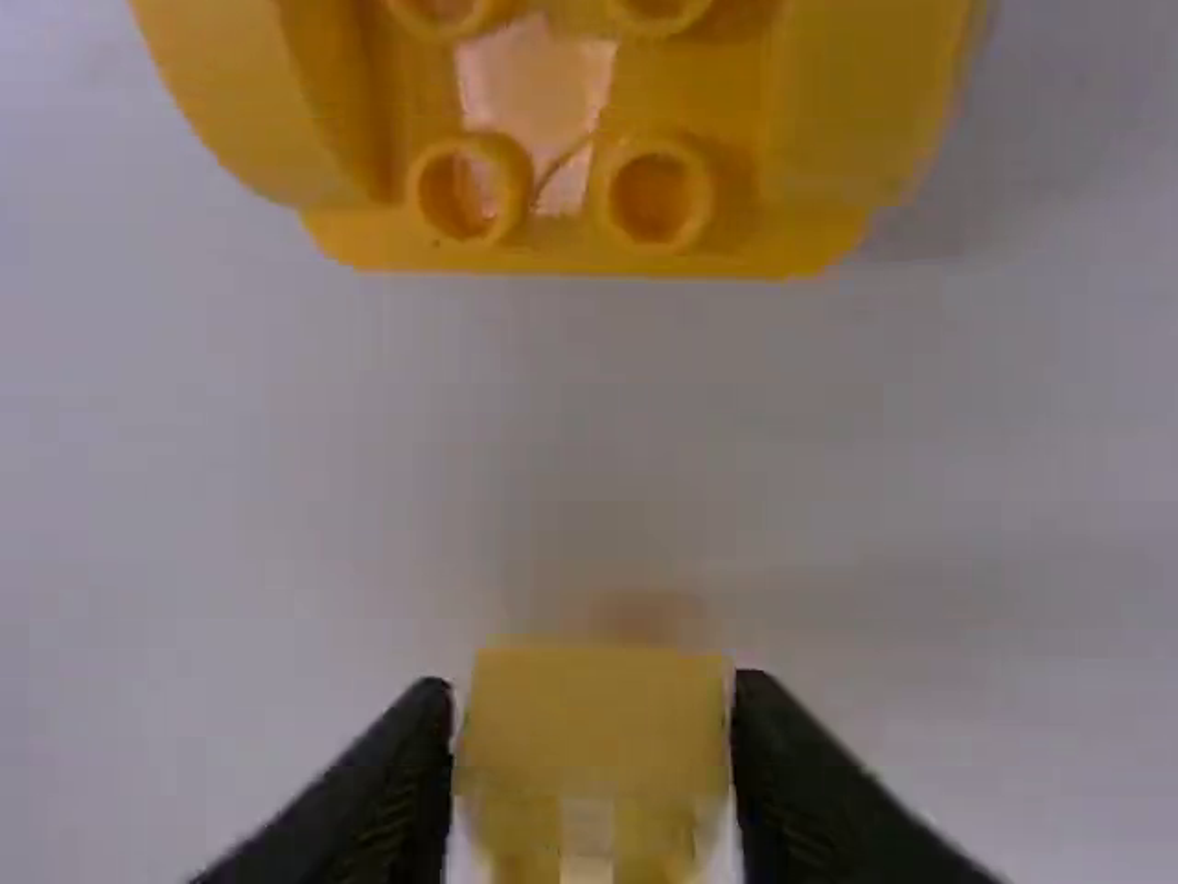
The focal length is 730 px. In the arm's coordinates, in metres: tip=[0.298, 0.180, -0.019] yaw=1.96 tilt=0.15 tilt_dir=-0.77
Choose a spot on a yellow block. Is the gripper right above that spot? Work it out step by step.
Yellow block: pixel (593, 746)
Going straight down, the gripper lands at: (596, 715)
Gap right in the picture ≈ 0.001 m
Gap up in the picture ≈ 0.004 m
Picture right, in the arm's axes = (cos(yaw), sin(yaw)) = (cos(1.96), sin(1.96)) = (-0.379, 0.925)
Picture up, in the arm's axes = (-sin(yaw), cos(yaw)) = (-0.925, -0.379)
Move = gap right × picture right + gap up × picture up = 0.001 × (-0.379, 0.925) + 0.004 × (-0.925, -0.379) = (-0.004, -0.001) m
Goal = tip + move = (0.298, 0.180) + (-0.004, -0.001) = (0.294, 0.179) m
Length of the move = √((-0.004)² + (-0.001)²) = 0.004 m
Lined up (within 0.02 m)? 0.004 < 0.02, so yes
